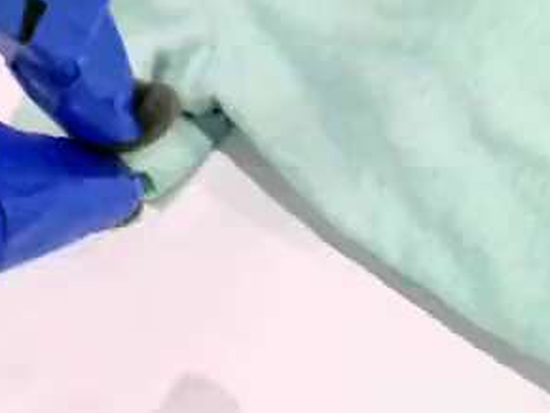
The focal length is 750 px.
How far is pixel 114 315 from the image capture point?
170 mm

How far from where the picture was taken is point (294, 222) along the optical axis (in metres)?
0.168

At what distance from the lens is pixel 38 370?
0.170 metres

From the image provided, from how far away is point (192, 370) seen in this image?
0.162m

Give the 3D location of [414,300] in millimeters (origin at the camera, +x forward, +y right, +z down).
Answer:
(156, 28, 19)

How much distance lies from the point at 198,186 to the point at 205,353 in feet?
0.128

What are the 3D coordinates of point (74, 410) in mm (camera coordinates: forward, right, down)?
(165, -46, 47)

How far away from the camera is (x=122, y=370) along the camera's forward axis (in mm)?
166

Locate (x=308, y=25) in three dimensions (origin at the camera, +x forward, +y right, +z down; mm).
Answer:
(158, 6, -37)

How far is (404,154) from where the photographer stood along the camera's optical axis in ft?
0.491

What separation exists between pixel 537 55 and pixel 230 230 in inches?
2.79

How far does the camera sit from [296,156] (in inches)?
6.07

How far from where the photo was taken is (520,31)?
0.491 ft

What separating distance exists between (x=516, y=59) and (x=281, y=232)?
0.190ft

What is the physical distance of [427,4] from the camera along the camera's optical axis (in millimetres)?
157
